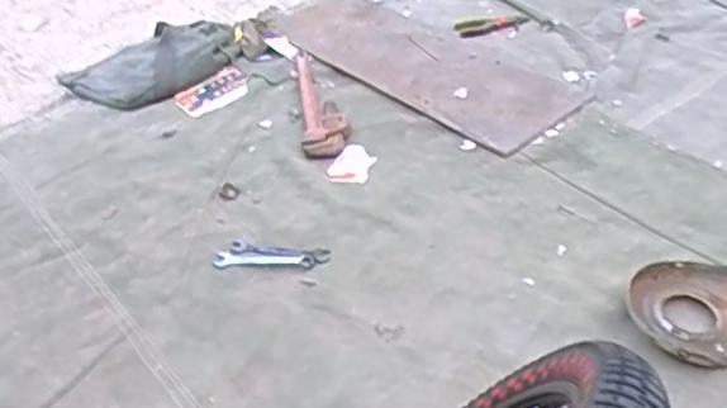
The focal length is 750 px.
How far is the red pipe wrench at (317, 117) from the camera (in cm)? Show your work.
Edge pixels: (302, 49), (311, 158)
Actual size across the view ≈ 20.1 cm
Size in the image = √((311 - 302)² + (158 - 49)²) = 109 px
Depth = focal length · actual size / size in the image = 750 · 20.1 / 109 = 138.3 cm
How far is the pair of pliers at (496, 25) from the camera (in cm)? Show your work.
Edge pixels: (454, 30), (529, 19)
Actual size across the view ≈ 15.9 cm
Size in the image = √((529 - 454)² + (30 - 19)²) = 76 px
Depth = focal length · actual size / size in the image = 750 · 15.9 / 76 = 156.9 cm
